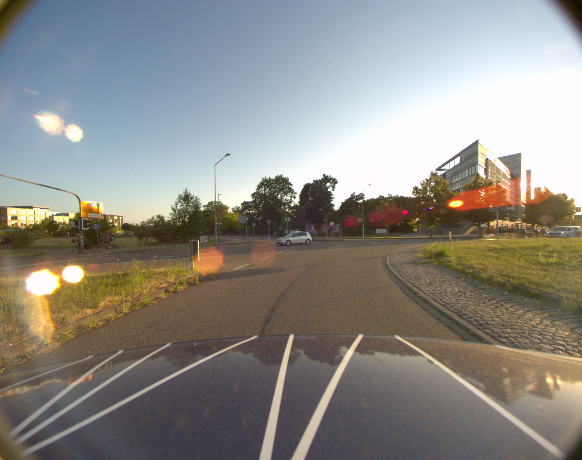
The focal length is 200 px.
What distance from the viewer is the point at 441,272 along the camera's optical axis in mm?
6866

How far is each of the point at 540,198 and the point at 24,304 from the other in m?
83.1

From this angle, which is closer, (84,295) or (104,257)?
(84,295)

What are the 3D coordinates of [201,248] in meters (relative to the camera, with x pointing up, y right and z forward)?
(-1.69, -9.36, 21.10)

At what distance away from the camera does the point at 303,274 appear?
7.76m

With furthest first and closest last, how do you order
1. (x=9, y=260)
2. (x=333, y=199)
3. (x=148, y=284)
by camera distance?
(x=333, y=199), (x=9, y=260), (x=148, y=284)

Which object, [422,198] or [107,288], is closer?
[107,288]

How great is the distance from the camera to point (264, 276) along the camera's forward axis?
7.59 meters

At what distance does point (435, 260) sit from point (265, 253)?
10506 mm

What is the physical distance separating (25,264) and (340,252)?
20.1 metres

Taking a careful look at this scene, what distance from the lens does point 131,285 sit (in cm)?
531

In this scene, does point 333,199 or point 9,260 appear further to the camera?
point 333,199

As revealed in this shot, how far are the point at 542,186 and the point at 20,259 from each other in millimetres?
101925

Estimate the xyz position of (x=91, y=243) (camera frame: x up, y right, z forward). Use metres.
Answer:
(-1.25, -23.19, 23.62)

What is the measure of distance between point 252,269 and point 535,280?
880 centimetres

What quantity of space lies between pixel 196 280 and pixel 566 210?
88053 mm

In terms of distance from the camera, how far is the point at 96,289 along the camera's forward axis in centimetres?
545

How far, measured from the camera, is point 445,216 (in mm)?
38573

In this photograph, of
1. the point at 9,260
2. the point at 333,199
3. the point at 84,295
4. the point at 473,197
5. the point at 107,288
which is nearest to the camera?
the point at 84,295

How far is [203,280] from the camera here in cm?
670

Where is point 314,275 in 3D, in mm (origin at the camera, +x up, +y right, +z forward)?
(-1573, 829, 7466)

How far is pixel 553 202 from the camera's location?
50.9 metres

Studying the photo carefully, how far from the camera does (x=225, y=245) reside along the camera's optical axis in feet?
78.2
